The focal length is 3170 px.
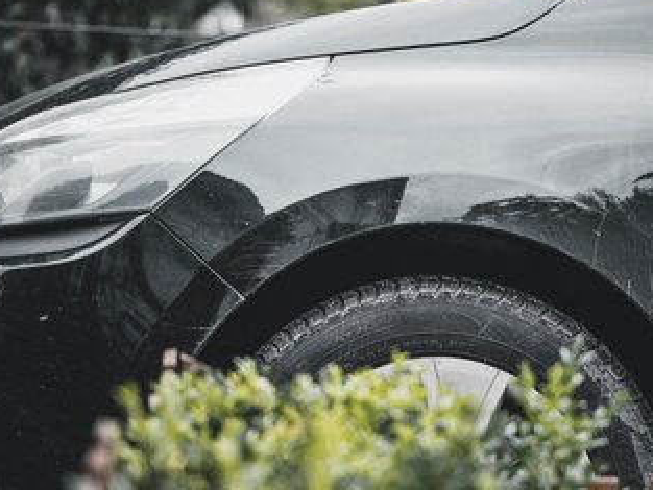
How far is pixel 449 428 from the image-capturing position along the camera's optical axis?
318 cm

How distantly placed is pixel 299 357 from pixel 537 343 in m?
0.36

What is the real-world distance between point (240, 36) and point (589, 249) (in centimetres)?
96

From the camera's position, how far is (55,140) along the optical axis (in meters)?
5.14

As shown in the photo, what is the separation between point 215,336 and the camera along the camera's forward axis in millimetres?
4788

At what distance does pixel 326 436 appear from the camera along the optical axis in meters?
2.95

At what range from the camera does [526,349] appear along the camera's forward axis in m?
4.71

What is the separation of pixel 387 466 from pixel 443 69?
210 cm

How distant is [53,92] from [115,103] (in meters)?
0.49

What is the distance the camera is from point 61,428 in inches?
191

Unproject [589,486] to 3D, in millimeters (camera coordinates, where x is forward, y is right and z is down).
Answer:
(3715, 309, 284)

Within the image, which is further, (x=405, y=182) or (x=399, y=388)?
(x=405, y=182)

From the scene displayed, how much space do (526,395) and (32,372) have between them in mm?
1335

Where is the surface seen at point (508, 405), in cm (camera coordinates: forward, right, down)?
(484, 28, 25)

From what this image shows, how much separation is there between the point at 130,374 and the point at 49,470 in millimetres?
203

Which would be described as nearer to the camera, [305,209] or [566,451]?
[566,451]

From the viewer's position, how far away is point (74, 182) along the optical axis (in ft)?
16.3

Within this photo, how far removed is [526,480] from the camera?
11.4 ft

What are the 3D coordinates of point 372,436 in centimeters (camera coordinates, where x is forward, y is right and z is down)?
(316, 5, 19)

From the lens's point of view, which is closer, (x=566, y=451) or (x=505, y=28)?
(x=566, y=451)

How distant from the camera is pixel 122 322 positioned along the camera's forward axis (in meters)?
4.83
